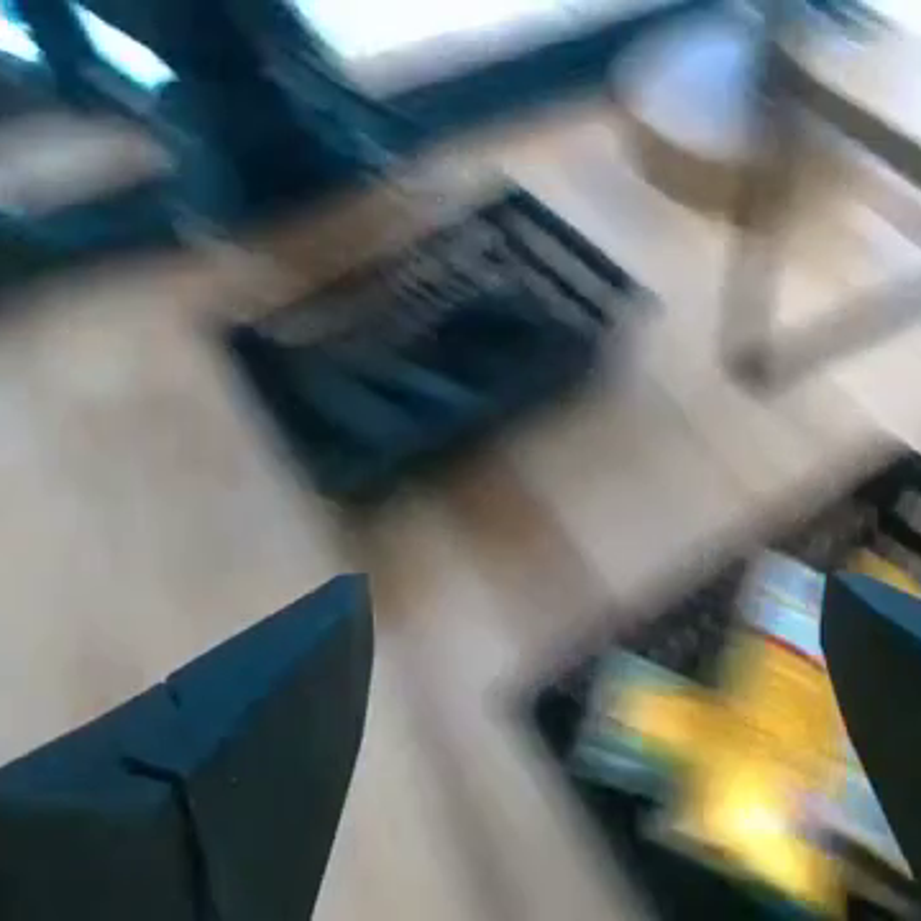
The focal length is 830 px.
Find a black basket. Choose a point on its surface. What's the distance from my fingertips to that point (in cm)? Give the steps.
Where the fingertips would meet: pixel (617, 600), depth ≈ 10.9 cm
Black basket: pixel (454, 333), depth ≈ 36.1 cm
Forward = object depth - fingertip depth = 36.1 - 10.9 = 25.2 cm
Right of the fingertips ≈ -4.6 cm
Down from the fingertips ≈ -7.3 cm
Total distance = √(forward² + right² + down²) = √(25.2² + (-4.6)² + (-7.3)²) = 26.6 cm
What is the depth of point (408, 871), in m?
0.253
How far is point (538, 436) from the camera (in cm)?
35.1
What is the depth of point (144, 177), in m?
0.461
